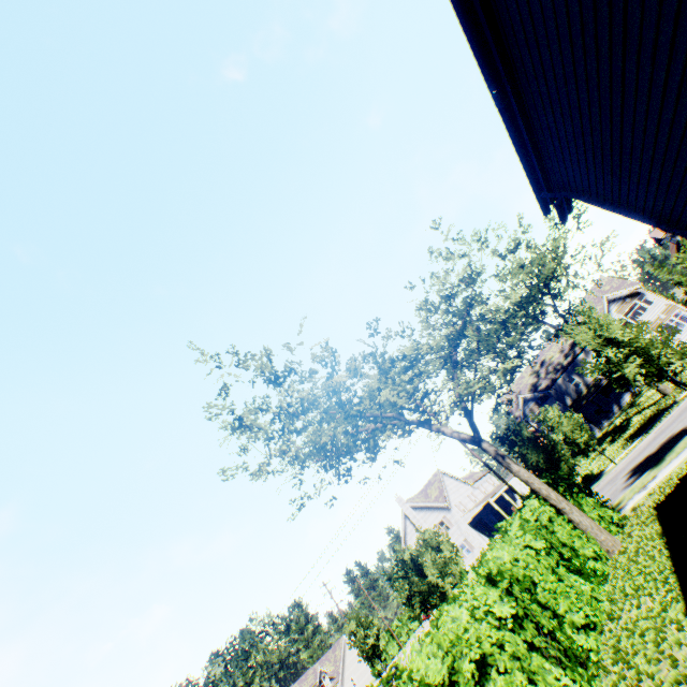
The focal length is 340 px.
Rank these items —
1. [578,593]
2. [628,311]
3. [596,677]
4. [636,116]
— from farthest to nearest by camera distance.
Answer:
[628,311]
[578,593]
[596,677]
[636,116]

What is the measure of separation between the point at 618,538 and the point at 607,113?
12.7 m

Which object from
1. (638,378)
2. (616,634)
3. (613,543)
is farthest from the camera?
(638,378)

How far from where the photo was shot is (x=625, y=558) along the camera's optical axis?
9602 millimetres

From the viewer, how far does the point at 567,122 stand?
6199mm

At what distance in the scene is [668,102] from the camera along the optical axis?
4.58m

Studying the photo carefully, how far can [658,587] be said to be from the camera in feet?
23.2

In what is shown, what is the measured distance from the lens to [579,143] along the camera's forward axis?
658cm

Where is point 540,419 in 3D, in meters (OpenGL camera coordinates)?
(16.89, -6.49, -29.45)

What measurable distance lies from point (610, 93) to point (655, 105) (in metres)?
0.61

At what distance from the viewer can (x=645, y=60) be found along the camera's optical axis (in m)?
4.20

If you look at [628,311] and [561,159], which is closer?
[561,159]

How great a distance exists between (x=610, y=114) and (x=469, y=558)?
5165 cm

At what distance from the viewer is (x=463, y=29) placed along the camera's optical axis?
4.76m

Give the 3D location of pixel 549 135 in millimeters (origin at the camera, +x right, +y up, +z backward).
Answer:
(4140, 4183, -6918)

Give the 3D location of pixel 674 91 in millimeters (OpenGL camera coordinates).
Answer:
(4218, 3206, -4375)

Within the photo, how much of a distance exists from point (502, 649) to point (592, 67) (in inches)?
379

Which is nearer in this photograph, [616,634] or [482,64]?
[482,64]

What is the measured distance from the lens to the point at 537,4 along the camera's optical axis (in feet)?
14.2

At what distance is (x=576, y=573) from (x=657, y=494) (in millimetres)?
8003

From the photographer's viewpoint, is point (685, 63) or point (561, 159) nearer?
point (685, 63)

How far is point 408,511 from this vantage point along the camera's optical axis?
49.6 m

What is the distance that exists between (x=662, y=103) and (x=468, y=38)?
9.11 ft
